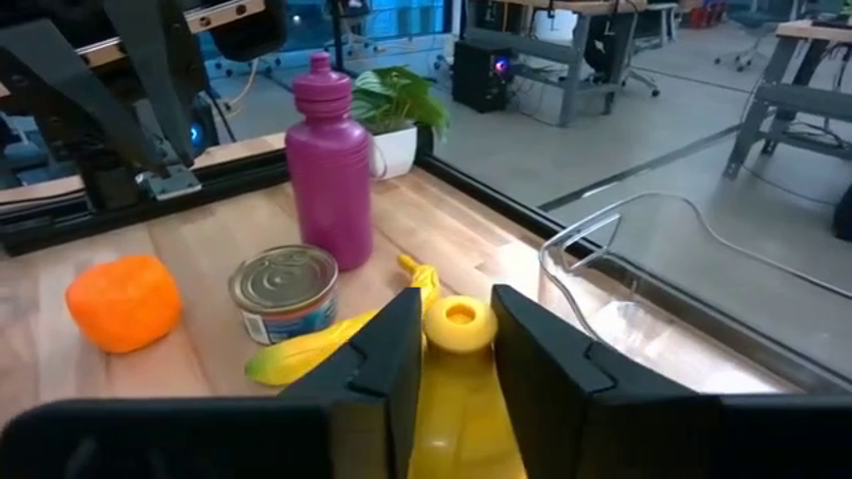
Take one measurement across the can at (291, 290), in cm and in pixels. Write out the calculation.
True span ~ 7.7 cm
Edges: (239, 305), (337, 277)
Apparent span = sqrt((337 - 239)**2 + (305 - 277)**2) = 102 px
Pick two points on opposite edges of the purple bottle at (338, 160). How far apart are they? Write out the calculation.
True span ~ 6.9 cm
Edges: (288, 161), (368, 160)
Apparent span = sqrt((368 - 288)**2 + (161 - 160)**2) = 80 px
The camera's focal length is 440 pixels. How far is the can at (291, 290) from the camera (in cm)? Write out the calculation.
Depth = focal length * true span / apparent span = 440 * 7.7 / 102 = 33.2 cm
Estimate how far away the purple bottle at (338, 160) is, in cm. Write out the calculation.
Depth = focal length * true span / apparent span = 440 * 6.9 / 80 = 38.0 cm
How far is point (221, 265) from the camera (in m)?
0.434
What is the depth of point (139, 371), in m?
0.322
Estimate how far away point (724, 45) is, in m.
4.889
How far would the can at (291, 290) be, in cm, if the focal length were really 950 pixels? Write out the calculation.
Depth = focal length * true span / apparent span = 950 * 7.7 / 102 = 71.7 cm
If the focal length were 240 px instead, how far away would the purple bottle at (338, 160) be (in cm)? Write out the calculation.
Depth = focal length * true span / apparent span = 240 * 6.9 / 80 = 20.7 cm
